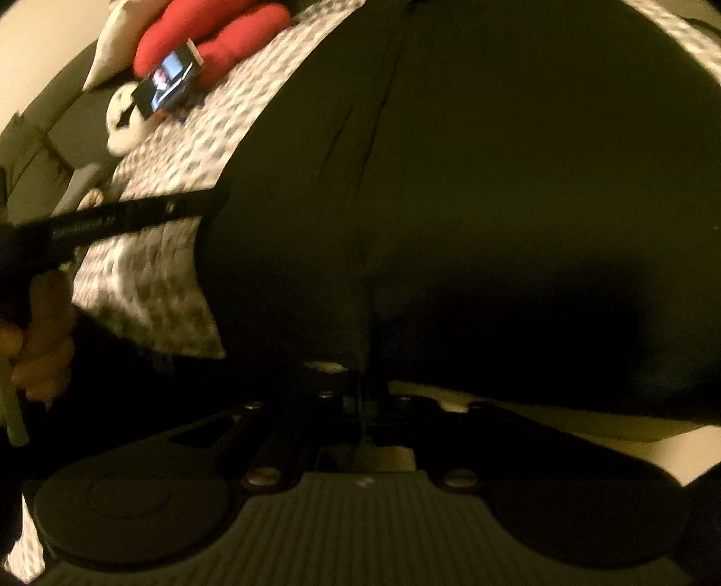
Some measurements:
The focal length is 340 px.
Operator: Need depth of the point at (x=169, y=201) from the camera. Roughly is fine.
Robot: 16cm
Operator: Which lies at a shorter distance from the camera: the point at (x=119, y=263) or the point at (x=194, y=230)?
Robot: the point at (x=194, y=230)
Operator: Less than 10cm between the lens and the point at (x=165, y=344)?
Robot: no
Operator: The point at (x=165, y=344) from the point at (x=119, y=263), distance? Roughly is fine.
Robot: 9cm
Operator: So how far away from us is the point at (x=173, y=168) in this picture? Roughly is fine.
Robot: 29cm
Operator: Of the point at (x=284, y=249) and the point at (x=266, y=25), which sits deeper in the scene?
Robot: the point at (x=266, y=25)
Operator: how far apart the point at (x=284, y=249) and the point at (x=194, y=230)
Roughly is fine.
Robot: 9cm
